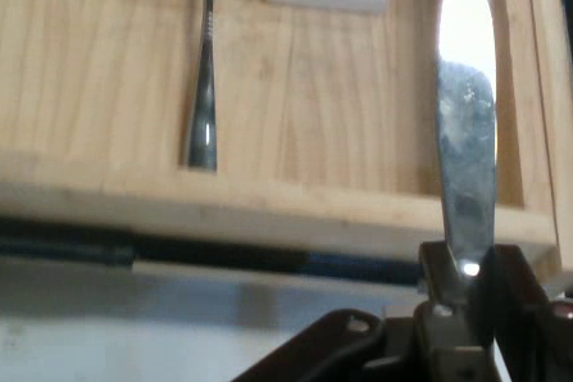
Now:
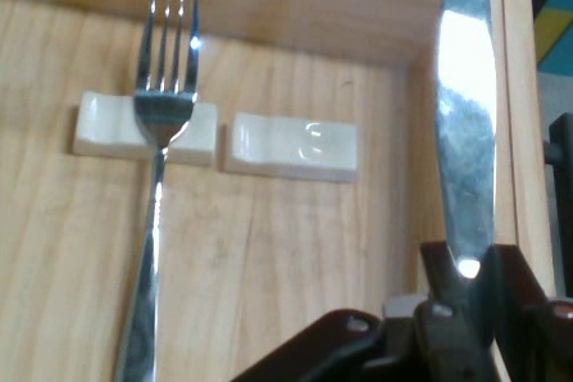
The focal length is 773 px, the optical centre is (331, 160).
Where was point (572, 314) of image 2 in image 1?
on the gripper
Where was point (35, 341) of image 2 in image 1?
[109, 131]
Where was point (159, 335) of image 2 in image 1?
[217, 130]
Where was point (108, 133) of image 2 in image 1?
out of view
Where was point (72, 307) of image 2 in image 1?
[139, 106]
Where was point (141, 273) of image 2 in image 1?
[198, 79]
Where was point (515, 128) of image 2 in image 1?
out of view
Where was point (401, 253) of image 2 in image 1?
[428, 72]
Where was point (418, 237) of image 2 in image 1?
hidden
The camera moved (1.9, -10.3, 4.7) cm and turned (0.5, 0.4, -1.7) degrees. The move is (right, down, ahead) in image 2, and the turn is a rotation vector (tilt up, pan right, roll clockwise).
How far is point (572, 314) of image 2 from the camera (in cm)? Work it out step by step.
Same point in image 1: it moves with the camera, so can't triangulate
Depth by eye ≈ 13.8 cm
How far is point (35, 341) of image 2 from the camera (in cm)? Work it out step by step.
Same point in image 1: (109, 131)
Lens distortion: small
Corrected for the turn = (109, 131) rotated by (-0.5, -0.4, 1.7) degrees = (104, 131)
Parallax in y = 131 - 341 = -210 px
Pixels from centre = 131 - 160 = -29 px
Depth = (focal length · move down - pixels from centre · move ahead) / parallax = (773 · (-10.3) - (-29) · 4.7) / (-210) = (-7961.9 - (-136.3)) / (-210) = -7825.6 / (-210) = 37.3 cm
